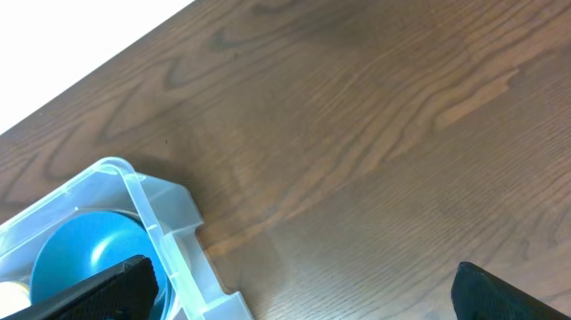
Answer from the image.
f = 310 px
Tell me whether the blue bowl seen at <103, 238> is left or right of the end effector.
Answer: Left
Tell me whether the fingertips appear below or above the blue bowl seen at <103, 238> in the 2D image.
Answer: Below
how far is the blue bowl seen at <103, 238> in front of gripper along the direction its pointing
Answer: Approx. 247 millimeters
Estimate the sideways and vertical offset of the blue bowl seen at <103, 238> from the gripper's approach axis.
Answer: 250 millimeters left, then 168 millimeters down
